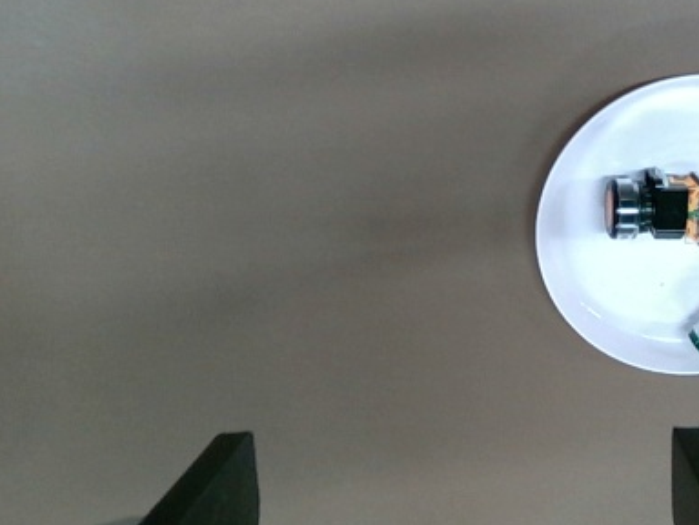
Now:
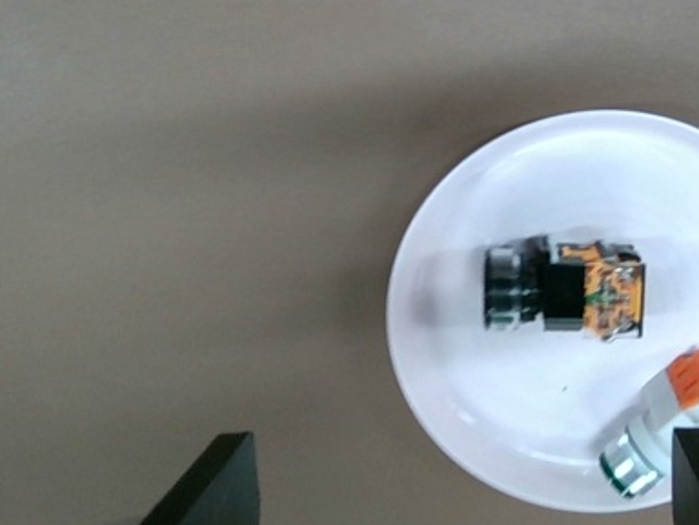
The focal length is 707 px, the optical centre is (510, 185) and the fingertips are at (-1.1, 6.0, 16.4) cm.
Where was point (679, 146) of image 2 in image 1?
out of view
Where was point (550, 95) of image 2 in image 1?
[659, 61]
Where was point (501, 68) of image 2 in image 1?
[623, 41]
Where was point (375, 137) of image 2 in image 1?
[525, 95]
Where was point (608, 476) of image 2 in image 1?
[698, 347]
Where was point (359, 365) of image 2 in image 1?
[505, 269]
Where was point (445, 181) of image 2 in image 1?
[581, 130]
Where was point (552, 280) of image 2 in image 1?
[663, 201]
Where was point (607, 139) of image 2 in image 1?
out of view
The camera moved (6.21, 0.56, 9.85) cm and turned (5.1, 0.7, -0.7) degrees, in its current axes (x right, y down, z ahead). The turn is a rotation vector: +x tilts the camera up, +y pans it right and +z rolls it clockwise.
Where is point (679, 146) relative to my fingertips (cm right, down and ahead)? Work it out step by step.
Same point in image 1: out of view, so can't triangulate
Estimated depth ≈ 29.7 cm
Right of the camera = (x - centre x) × depth / focal length = (679 - 510) × 29.7 / 707 = 7.1 cm
Down from the camera = (y - centre y) × depth / focal length = (146 - 185) × 29.7 / 707 = -1.6 cm
From the fingertips = (right, down, depth) - fingertips = (7.1, -1.6, 29.7) - (-1.1, 6.0, 16.4) = (8.2, -7.6, 13.3) cm
Between the fingers? no
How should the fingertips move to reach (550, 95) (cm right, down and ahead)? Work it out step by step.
Same point in image 1: (659, 61)
Lens distortion: small
With the camera's turn undone = (659, 61) rotated by (-5.1, -0.7, 0.7) degrees = (649, 127)
Disparity in x = 649 - 550 = 99 px
Pixels from centre = 649 - 510 = 139 px
Depth = (focal length × move right - pixels from centre × move ahead) / disparity = (707 × 6.21 - 139 × 9.85) / 99 = (4390.47 - 1369.15) / 99 = 3021.32 / 99 = 30.5 cm
Right of the camera = (x - centre x) × depth / focal length = (550 - 510) × 30.5 / 707 = 1.7 cm
Down from the camera = (y - centre y) × depth / focal length = (95 - 185) × 30.5 / 707 = -3.9 cm
From the fingertips = (right, down, depth) - fingertips = (1.7, -3.9, 30.5) - (-1.1, 6.0, 16.4) = (2.8, -9.9, 14.1) cm
Between the fingers? no
